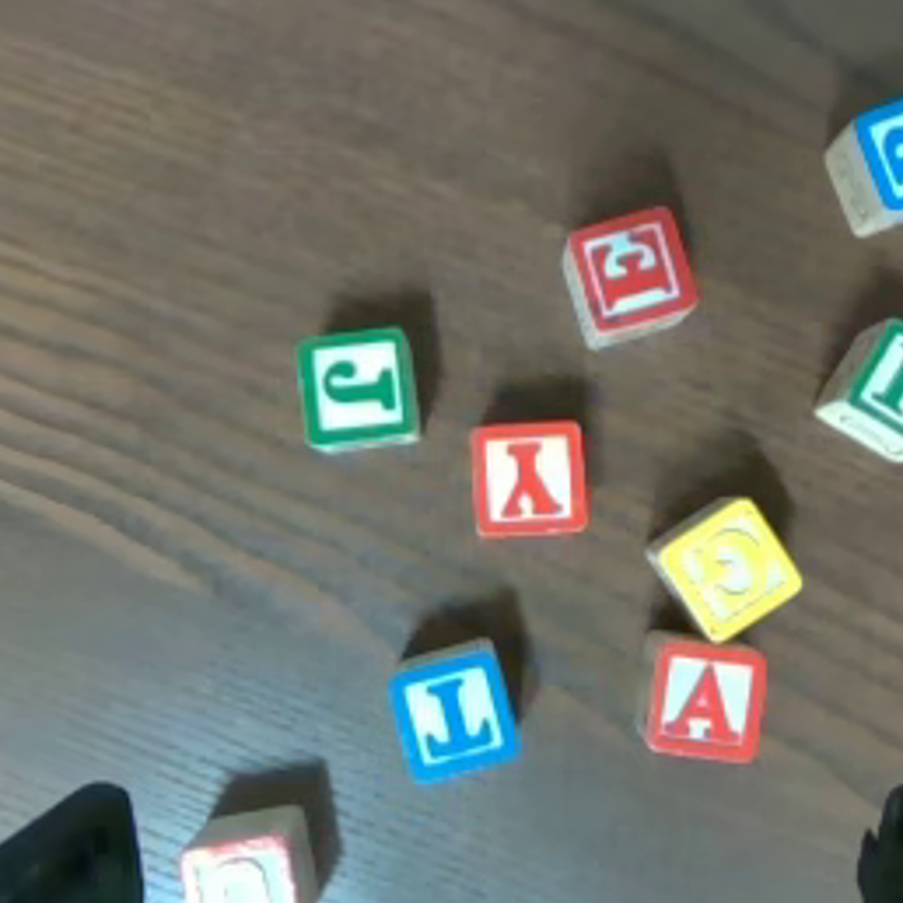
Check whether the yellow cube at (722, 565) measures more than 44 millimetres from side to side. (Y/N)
N.

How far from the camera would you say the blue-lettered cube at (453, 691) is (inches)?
Approximately 12.2 inches.

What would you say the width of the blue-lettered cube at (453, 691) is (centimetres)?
Approximately 3.1 centimetres.

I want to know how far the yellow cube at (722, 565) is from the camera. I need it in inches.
Approximately 12.3 inches.

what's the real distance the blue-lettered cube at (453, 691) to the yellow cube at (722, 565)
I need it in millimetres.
Approximately 81 millimetres.

